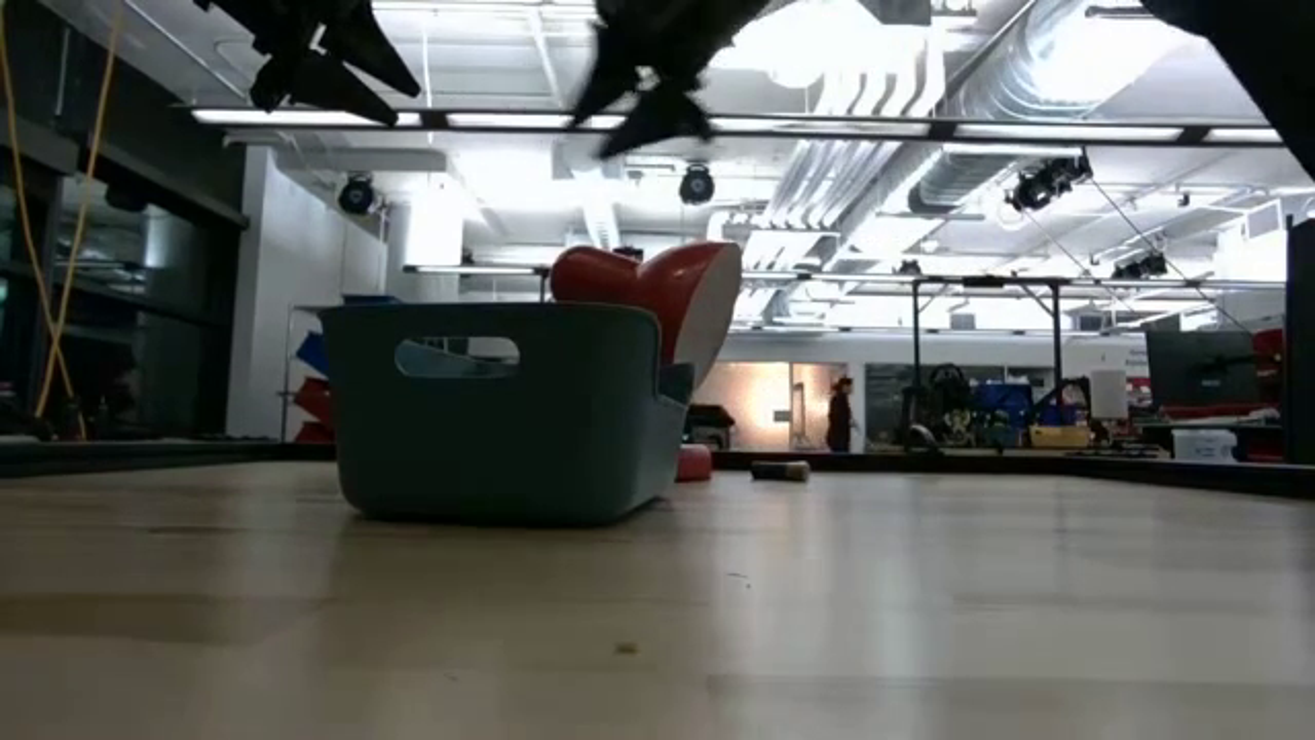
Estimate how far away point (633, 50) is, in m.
0.486
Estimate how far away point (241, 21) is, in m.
0.475
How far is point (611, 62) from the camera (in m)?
0.509
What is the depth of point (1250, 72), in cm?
42.1
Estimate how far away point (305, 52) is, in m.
0.524
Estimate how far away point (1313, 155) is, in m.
0.406
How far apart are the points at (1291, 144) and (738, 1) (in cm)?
37.2
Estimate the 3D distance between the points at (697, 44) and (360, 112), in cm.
27.5
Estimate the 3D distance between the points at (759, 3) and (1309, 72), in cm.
34.4
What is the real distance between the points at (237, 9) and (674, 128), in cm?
32.5
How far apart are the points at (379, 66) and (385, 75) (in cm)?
0.7
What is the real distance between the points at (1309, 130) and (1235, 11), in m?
0.085
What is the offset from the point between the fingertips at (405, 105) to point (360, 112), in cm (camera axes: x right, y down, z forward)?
-3.7, 0.5, 0.1
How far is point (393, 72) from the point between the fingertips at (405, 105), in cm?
3.7
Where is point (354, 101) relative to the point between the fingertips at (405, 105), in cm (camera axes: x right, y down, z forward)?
-4.0, -0.2, -0.4
